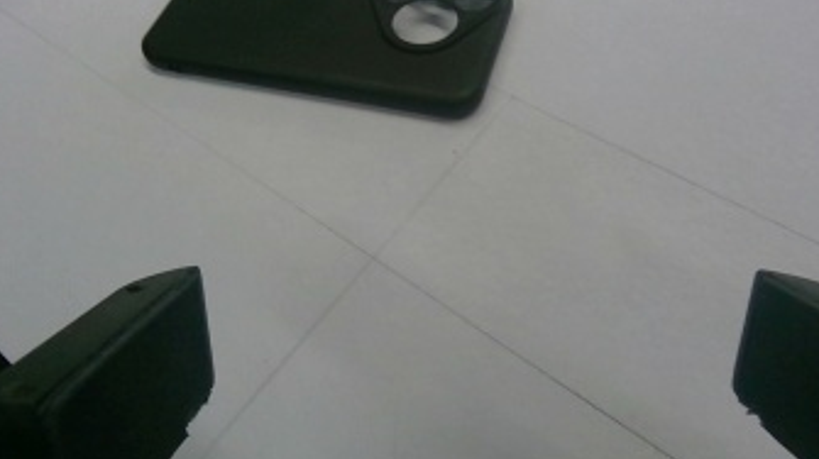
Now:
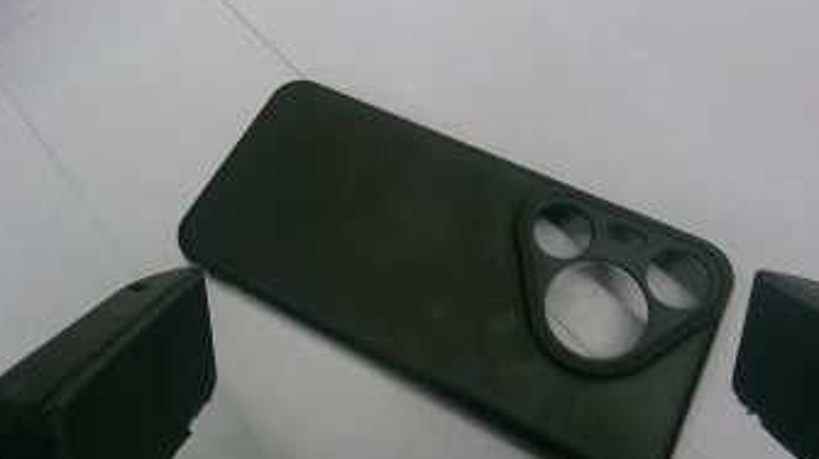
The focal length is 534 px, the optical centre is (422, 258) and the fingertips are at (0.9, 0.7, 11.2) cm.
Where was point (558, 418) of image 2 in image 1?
[401, 78]
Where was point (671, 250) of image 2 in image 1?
out of view
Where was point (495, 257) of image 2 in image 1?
[356, 7]
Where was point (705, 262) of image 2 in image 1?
out of view
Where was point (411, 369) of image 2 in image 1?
[307, 77]
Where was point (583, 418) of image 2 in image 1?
[418, 74]
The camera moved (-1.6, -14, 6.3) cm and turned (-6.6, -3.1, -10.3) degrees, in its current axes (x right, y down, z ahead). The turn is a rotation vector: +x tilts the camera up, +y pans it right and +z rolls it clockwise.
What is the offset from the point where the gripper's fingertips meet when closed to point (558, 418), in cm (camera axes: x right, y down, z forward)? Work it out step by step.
In image 1: (401, 78)
Lens distortion: small
Corrected for the turn = (401, 78) rotated by (6.6, 3.1, 10.3) degrees = (469, 8)
Shift in y = 8 - 418 = -410 px
Pixels from centre = 8 - 258 = -250 px
Depth = (focal length * move down - pixels from centre * move ahead) / shift = (534 * (-14) - (-250) * 6.3) / (-410) = (-7476 - (-1575)) / (-410) = -5901 / (-410) = 14.4 cm
Right of the camera = (x - centre x) * depth / focal length = (558 - 422) * 14.4 / 534 = 3.7 cm
Down from the camera = (y - centre y) * depth / focal length = (418 - 258) * 14.4 / 534 = 4.3 cm
From the fingertips = (right, down, depth) - fingertips = (3.7, 4.3, 14.4) - (0.9, 0.7, 11.2) = (2.8, 3.6, 3.2) cm
If I closed now, would that point be between the fingertips? no
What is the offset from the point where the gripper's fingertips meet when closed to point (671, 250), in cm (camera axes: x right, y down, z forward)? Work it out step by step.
In image 1: out of view, so can't triangulate
Depth ~ 15.6 cm
Right of the camera = (x - centre x) * depth / focal length = (671 - 422) * 15.6 / 534 = 7.3 cm
Down from the camera = (y - centre y) * depth / focal length = (250 - 258) * 15.6 / 534 = -0.2 cm
From the fingertips = (right, down, depth) - fingertips = (7.3, -0.2, 15.6) - (0.9, 0.7, 11.2) = (6.4, -0.9, 4.4) cm
If I closed now, would that point be between the fingertips? no
